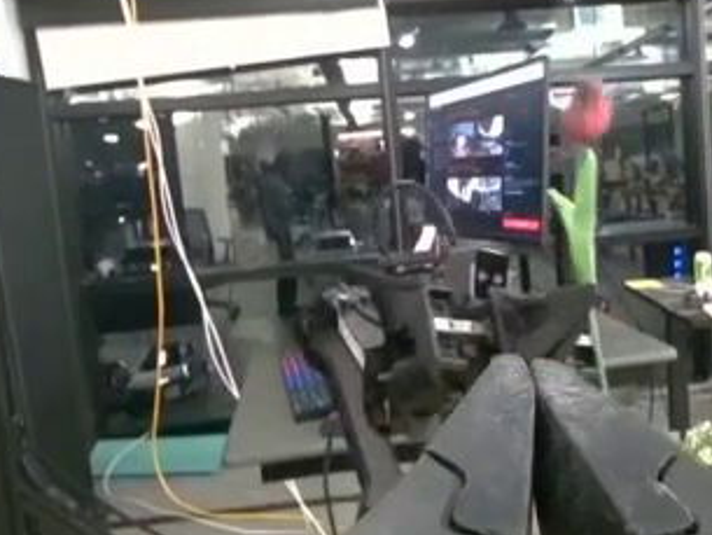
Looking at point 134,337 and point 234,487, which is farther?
point 134,337

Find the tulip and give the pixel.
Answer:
(587,113)

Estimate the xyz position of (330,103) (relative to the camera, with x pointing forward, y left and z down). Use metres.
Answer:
(3.620, 0.106, -0.775)

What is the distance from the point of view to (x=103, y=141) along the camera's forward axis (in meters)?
3.70

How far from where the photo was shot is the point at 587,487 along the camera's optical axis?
72 millimetres

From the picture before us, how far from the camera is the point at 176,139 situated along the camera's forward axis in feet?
12.12

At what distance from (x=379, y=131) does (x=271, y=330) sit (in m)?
1.08

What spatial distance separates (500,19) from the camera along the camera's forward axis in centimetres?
350.5

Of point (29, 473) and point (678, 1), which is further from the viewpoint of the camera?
point (678, 1)

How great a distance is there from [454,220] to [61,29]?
2.75 m

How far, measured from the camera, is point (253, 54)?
3.60 meters

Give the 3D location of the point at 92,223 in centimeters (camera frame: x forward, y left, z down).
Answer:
(375.0, 121.4, -21.1)

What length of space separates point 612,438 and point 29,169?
127.46 inches

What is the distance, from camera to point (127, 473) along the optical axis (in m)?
3.63

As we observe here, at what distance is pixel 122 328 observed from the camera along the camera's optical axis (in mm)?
3796

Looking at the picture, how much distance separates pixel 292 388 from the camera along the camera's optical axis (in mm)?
1551

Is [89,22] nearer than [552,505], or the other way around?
[552,505]

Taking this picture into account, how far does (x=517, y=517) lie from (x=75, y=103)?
3920 mm
